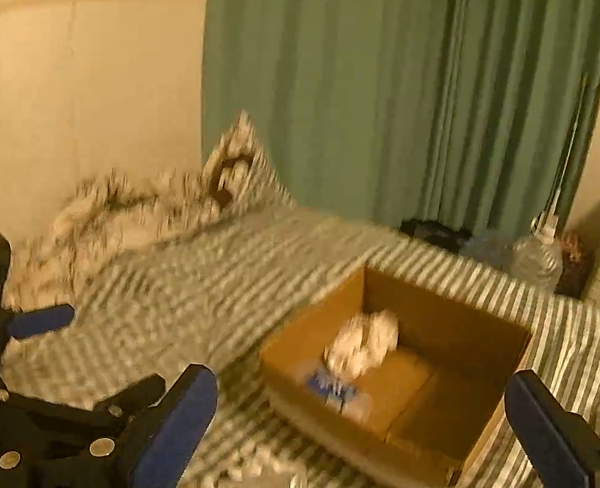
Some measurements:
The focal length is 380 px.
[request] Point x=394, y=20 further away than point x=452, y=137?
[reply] no
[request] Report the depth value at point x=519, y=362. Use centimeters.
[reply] 31
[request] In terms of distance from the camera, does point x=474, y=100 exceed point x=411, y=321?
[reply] yes
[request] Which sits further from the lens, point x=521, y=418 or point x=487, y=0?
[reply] point x=487, y=0
